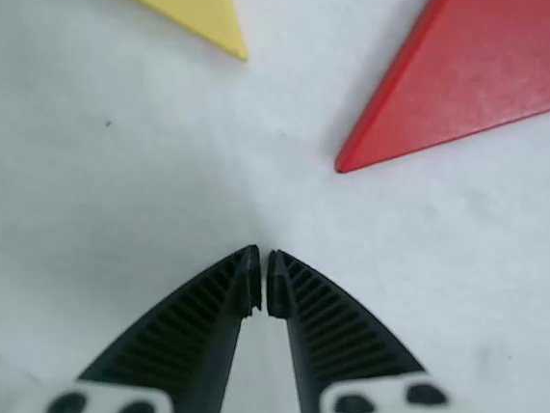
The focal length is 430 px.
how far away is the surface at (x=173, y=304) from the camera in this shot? 101 millimetres
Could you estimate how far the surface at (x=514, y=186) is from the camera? 116 millimetres
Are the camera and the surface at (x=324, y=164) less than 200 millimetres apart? yes
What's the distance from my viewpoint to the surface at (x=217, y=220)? 119 millimetres
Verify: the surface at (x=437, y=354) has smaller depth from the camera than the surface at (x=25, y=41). no
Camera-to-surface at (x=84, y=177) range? 115 millimetres
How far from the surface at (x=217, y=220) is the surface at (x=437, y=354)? 80 millimetres
